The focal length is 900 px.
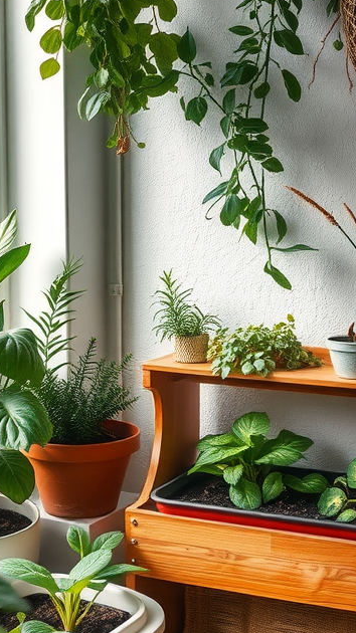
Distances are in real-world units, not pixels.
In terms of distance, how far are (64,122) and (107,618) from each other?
3.73 feet

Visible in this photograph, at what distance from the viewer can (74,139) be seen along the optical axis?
219 centimetres

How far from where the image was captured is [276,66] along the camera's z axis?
6.76 feet

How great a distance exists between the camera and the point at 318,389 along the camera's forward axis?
6.13 ft

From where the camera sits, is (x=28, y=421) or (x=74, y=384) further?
(x=74, y=384)

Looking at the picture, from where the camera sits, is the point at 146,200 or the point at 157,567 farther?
the point at 146,200

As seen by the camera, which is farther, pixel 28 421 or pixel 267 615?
pixel 267 615

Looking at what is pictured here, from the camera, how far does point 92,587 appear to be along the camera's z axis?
1676 mm

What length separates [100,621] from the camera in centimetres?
171

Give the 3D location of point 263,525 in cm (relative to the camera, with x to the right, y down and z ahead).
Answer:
(17, 42, 181)

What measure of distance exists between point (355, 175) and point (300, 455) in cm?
63

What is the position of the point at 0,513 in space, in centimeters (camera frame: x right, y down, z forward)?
(-39, 44, 198)

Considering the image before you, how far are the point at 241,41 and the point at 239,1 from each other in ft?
0.30

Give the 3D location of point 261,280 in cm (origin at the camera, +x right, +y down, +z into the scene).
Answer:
(20, -8, 213)

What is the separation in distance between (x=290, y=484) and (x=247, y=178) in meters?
0.72

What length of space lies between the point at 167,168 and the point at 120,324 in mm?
414

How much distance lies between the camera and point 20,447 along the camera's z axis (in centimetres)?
161

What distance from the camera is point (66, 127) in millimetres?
2154

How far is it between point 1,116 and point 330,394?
1.06 metres

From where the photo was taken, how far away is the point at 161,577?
189 centimetres

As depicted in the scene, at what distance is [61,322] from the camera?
6.85ft
